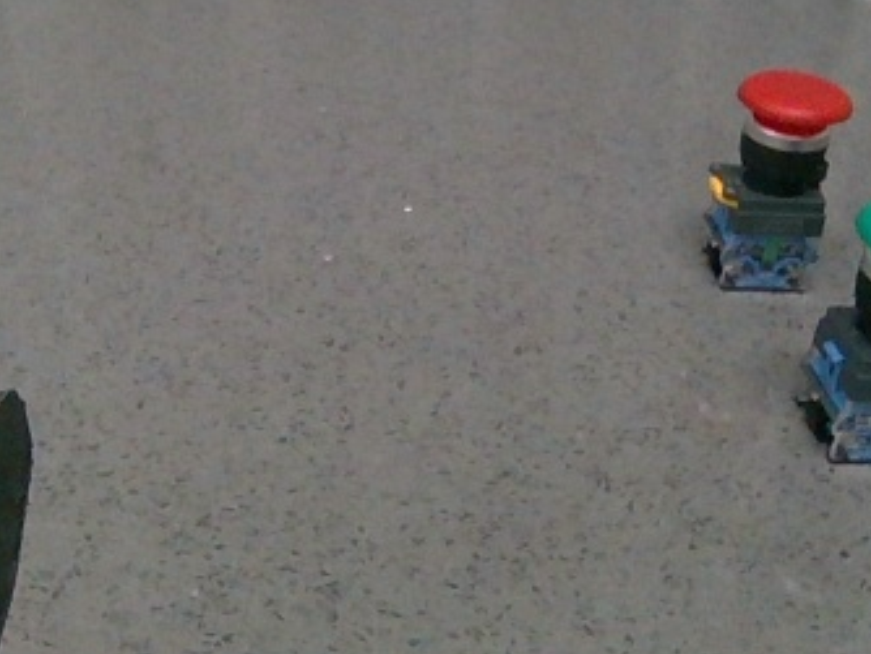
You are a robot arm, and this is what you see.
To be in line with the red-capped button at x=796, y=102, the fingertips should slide 14.6 cm to the right.
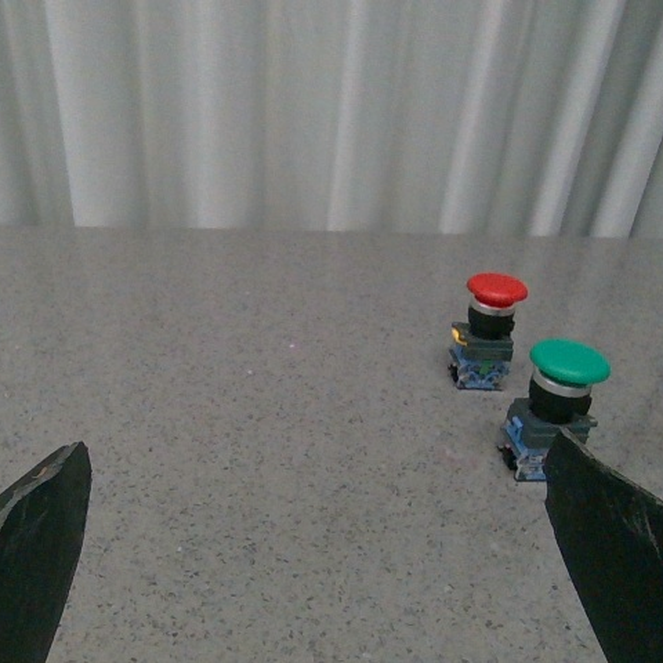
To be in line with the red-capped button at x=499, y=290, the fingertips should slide 14.8 cm to the right.
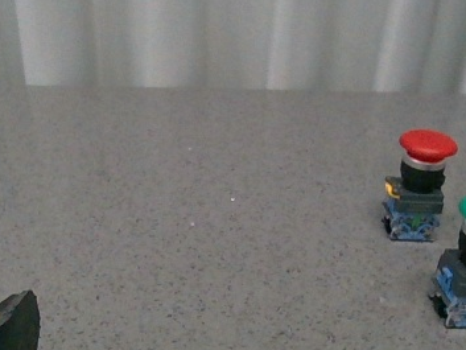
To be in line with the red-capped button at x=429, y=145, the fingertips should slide 14.8 cm to the right.
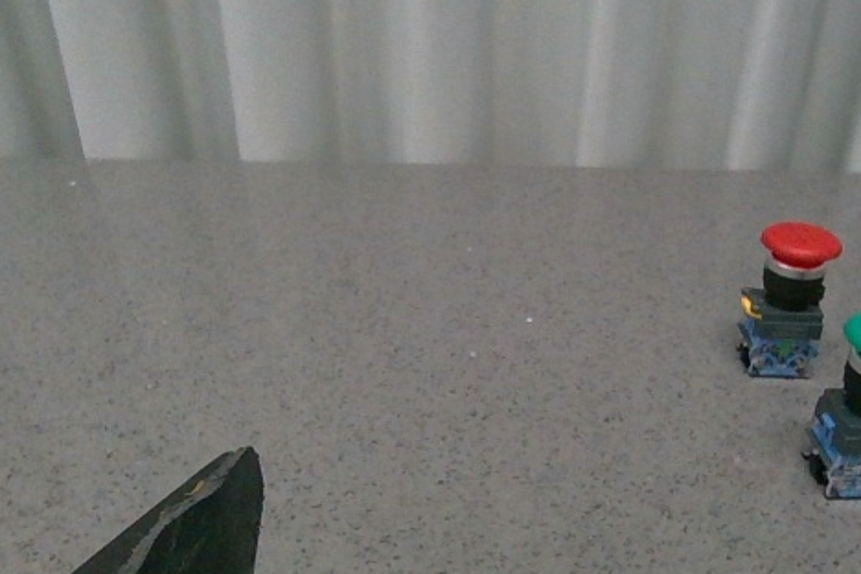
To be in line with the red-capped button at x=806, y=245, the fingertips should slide 14.8 cm to the right.
